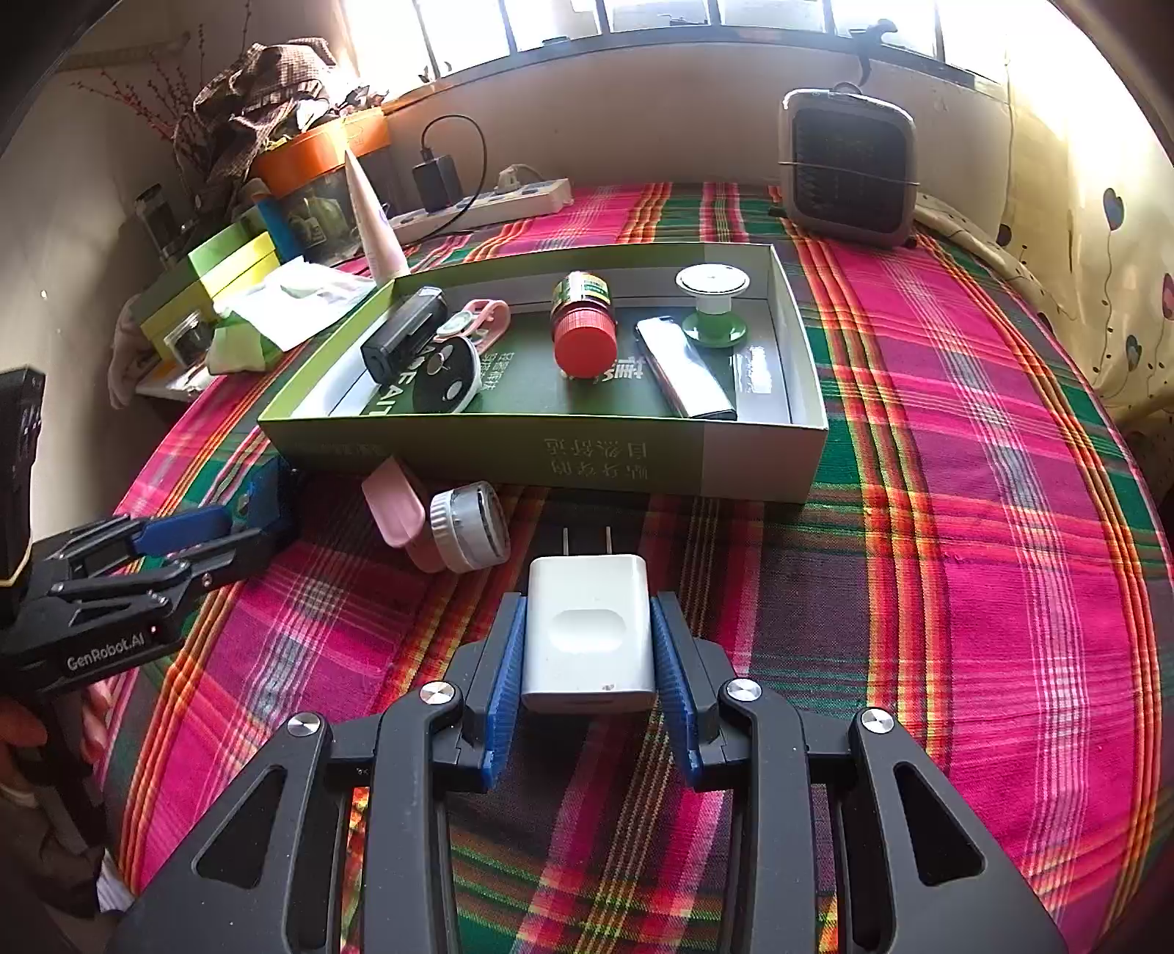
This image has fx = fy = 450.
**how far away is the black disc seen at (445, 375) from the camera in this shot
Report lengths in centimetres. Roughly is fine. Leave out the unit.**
19

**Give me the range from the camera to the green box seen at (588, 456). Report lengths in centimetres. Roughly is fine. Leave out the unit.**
15

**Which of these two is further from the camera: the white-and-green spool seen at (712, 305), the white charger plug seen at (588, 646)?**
white-and-green spool

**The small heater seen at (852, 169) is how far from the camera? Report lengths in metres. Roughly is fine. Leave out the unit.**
0.24

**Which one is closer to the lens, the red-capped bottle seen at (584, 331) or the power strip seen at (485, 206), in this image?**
red-capped bottle

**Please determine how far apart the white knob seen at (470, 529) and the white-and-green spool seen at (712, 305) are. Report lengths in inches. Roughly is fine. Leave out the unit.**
6

